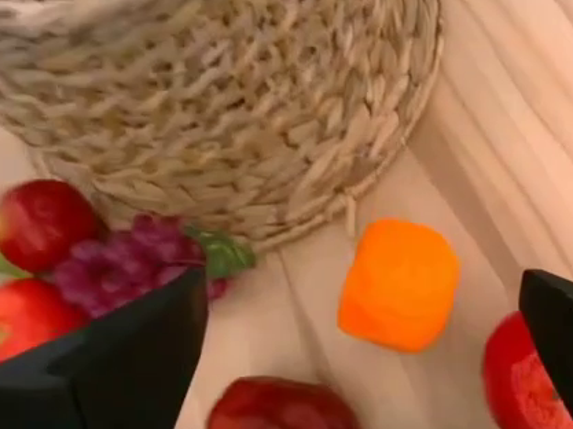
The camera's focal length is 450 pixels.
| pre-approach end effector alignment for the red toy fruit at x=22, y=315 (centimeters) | left 20, down 11 |
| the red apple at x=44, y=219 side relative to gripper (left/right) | left |
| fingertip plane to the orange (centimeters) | 10 |
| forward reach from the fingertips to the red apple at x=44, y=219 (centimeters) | 17 |
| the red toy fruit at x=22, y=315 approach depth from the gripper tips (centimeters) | 14 |
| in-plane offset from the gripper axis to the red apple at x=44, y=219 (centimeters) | left 20, down 5 |
